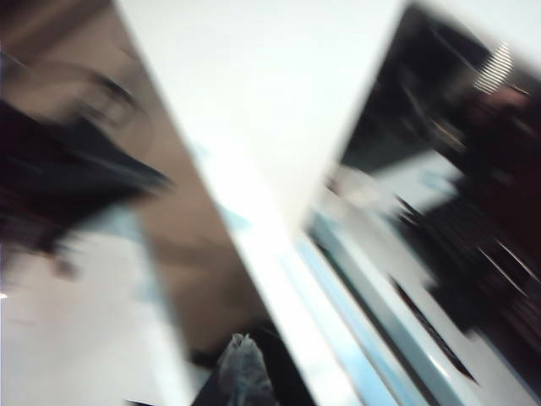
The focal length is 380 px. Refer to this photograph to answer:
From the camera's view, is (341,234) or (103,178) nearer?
(103,178)

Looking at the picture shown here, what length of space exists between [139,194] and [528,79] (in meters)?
0.340

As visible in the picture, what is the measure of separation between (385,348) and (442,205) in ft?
0.409

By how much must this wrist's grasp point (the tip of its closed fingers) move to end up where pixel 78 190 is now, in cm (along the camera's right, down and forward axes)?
(-11.4, -4.4, 14.6)

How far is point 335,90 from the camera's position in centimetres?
41.4

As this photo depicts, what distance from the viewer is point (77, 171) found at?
0.236 meters

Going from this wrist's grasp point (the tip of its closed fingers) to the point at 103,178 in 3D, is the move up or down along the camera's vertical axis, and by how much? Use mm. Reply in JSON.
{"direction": "up", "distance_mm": 51}

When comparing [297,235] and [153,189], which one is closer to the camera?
[153,189]

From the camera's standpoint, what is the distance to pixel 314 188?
0.371 metres

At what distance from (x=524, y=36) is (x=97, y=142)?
0.384 m

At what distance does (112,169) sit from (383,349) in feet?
0.752

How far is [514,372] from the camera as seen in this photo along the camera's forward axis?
258 mm

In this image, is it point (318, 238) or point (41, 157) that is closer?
point (41, 157)

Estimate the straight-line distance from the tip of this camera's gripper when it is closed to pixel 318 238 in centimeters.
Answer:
25.6

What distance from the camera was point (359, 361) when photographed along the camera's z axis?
0.291 metres

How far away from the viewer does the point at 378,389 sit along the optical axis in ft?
0.914

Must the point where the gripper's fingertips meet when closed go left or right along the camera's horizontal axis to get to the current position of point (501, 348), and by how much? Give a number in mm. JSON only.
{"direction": "right", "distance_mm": 165}

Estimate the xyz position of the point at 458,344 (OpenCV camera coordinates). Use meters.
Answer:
(0.130, 0.102, 0.275)

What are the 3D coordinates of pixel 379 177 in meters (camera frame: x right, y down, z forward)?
(0.096, -0.022, 0.351)

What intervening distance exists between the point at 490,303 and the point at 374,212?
0.111m

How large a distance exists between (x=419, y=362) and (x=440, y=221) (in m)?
0.112

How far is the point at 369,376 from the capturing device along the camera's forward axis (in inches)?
11.20

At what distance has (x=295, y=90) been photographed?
1.423ft

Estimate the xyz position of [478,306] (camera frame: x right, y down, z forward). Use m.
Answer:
(0.149, 0.076, 0.282)

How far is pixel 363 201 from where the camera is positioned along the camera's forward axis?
34.7 centimetres
